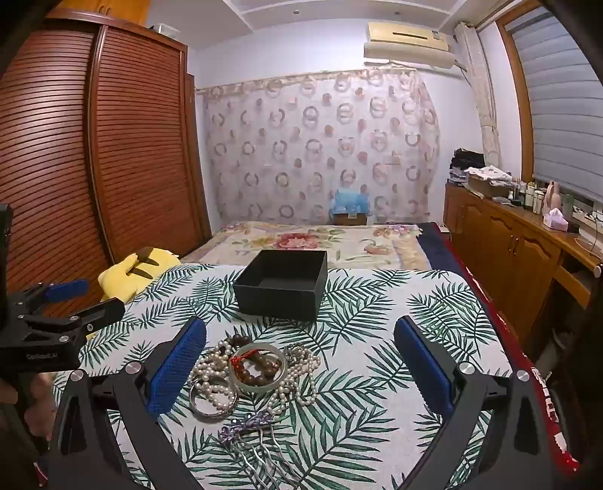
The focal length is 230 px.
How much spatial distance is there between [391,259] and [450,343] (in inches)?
33.92

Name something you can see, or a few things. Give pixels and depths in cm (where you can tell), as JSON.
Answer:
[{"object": "pale jade bangle", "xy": [258, 368]}, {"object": "purple-flowered silver hair comb", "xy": [251, 434], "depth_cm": 17.9}, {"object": "silver bangle", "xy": [211, 403]}, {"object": "open black square box", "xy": [283, 283]}]

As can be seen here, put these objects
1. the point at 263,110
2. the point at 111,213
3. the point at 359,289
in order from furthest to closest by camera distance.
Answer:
the point at 263,110 → the point at 111,213 → the point at 359,289

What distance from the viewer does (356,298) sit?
37.4cm

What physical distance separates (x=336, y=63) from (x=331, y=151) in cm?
92.6

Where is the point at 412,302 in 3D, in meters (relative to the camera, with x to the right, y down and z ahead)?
(0.182, 0.080, 0.344)

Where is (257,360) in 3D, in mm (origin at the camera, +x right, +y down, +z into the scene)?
(-52, 130, 259)

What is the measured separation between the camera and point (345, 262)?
1.095 metres

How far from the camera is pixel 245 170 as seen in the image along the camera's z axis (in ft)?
7.153

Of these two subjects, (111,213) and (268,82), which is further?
(268,82)

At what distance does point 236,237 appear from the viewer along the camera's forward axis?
142.2 cm

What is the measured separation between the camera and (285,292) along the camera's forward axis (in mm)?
320

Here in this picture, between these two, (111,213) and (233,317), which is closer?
(233,317)

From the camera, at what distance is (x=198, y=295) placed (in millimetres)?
419

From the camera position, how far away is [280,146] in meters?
2.042

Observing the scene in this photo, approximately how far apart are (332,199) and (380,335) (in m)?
2.009

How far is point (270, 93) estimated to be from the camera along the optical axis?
5.999 feet

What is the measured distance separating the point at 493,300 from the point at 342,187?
1.638 m
